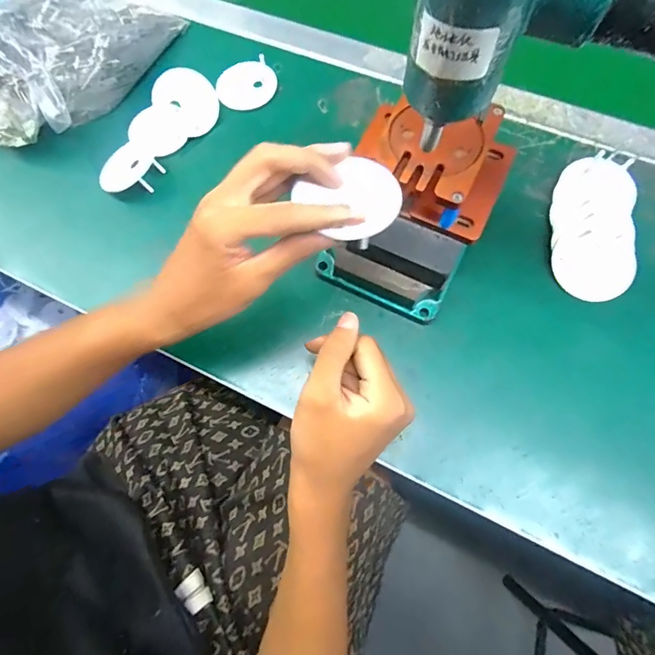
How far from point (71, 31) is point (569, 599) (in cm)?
118.0

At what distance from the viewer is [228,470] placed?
0.48 metres

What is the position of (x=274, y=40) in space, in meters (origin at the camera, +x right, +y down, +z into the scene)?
(-0.059, -0.320, 0.455)

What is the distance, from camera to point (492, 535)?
1023 millimetres

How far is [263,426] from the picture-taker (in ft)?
1.63

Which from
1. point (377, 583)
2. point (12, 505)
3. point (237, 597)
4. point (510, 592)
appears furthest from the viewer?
point (510, 592)

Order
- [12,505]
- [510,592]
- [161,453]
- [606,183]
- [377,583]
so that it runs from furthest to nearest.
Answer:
[510,592] > [377,583] > [161,453] > [606,183] > [12,505]

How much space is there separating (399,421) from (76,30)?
517mm

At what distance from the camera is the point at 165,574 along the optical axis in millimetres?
397

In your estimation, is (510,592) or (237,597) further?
(510,592)

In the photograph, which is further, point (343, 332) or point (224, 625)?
point (224, 625)

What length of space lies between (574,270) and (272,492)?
33.2 centimetres

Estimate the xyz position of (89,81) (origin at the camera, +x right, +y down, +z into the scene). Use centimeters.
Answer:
(-23.5, -24.3, 40.0)

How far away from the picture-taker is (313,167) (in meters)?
0.25

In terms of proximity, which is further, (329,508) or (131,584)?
(131,584)

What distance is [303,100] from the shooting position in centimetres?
43.5

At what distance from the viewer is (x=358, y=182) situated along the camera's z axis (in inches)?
10.39

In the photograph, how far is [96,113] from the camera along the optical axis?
42.7 centimetres

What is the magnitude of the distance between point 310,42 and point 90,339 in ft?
1.28

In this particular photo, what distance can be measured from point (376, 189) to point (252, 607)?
365 millimetres

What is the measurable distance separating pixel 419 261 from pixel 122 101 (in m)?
0.36

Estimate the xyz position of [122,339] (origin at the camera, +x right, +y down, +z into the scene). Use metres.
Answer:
(-0.140, 0.007, 0.295)

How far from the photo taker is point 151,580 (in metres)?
0.38
